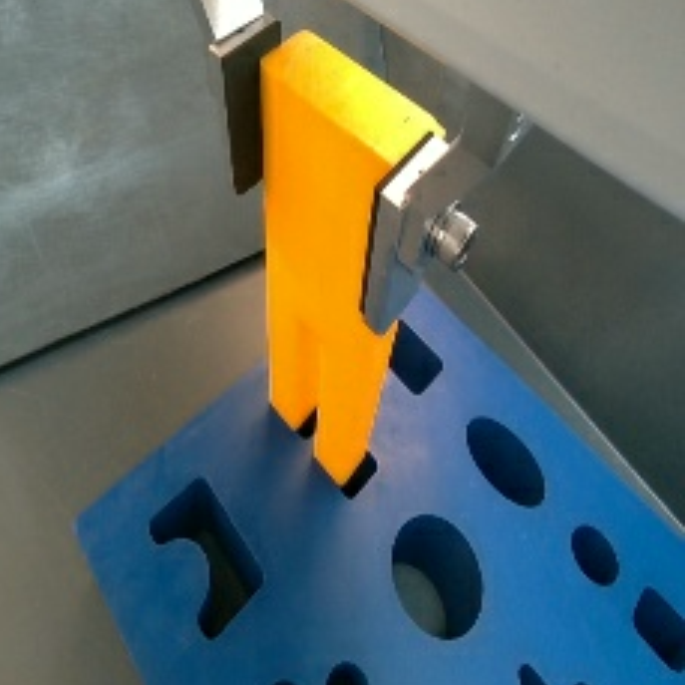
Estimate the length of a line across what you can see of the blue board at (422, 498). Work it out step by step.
Physical span ≈ 27.2 cm
Endpoints: (103, 498), (635, 498)
Span in pixels = 635 - 103 = 532 px
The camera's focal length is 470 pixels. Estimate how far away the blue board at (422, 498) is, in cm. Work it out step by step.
Depth = focal length * physical span / span in pixels = 470 * 27.2 / 532 = 24.0 cm
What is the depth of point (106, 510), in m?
0.217
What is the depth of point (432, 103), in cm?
39.4
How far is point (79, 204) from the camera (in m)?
0.318
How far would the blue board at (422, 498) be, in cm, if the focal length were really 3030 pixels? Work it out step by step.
Depth = focal length * physical span / span in pixels = 3030 * 27.2 / 532 = 154.9 cm
